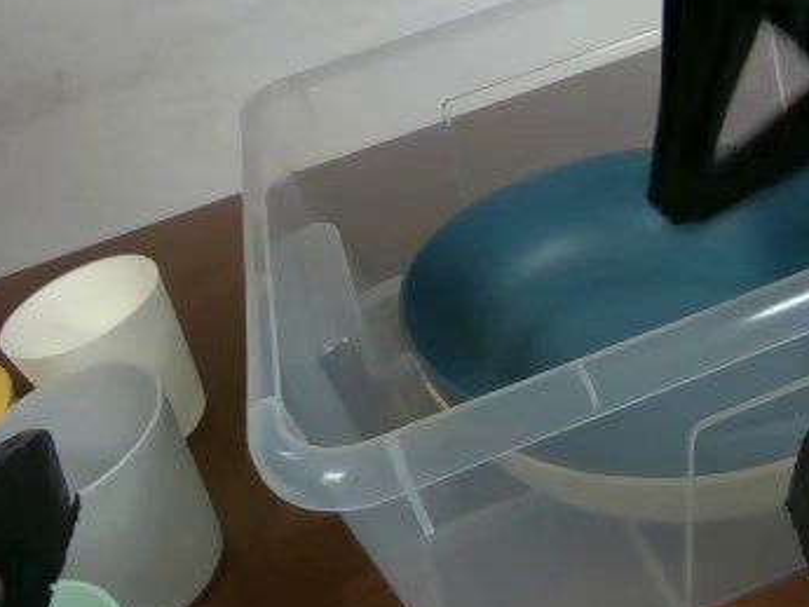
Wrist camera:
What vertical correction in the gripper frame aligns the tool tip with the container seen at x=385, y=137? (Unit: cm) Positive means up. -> -7.6
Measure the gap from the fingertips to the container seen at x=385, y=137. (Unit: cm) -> 31.7
